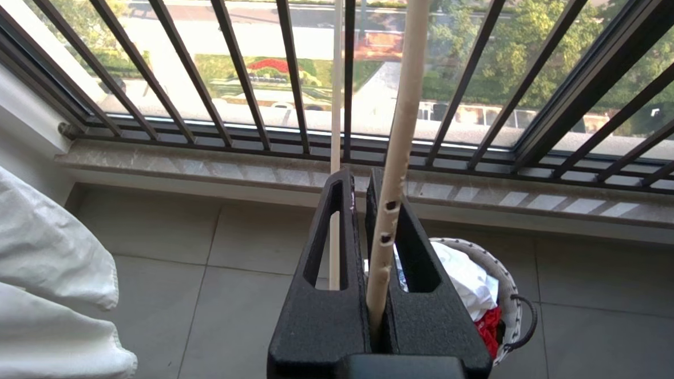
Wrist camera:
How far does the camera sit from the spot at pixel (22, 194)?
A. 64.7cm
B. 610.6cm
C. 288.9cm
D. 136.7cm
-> A
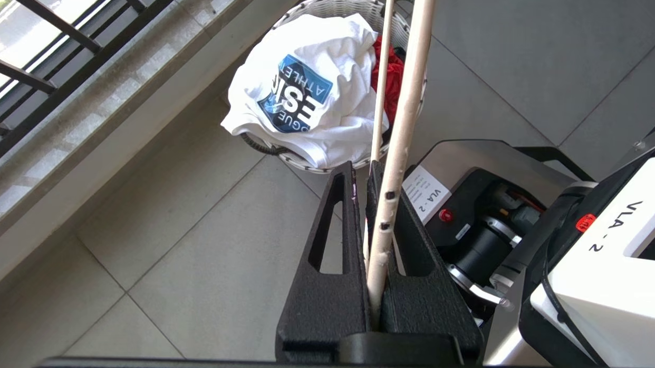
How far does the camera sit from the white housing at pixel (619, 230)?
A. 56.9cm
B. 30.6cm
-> B
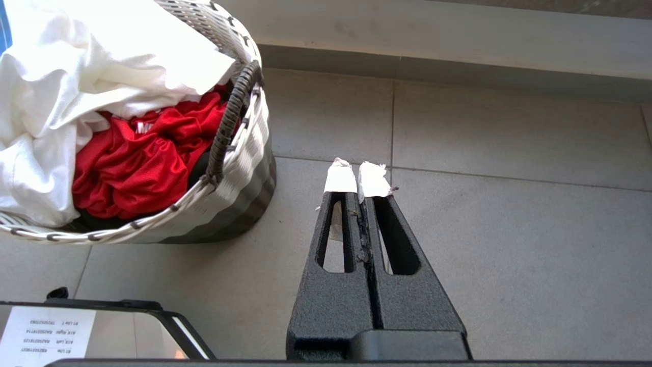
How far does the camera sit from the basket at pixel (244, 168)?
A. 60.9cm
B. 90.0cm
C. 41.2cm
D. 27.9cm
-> C
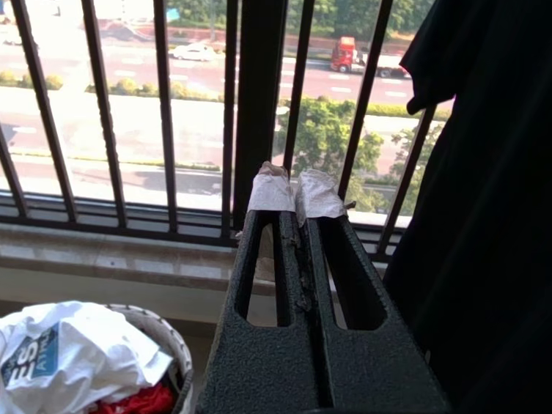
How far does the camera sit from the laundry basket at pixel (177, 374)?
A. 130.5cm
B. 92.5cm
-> B
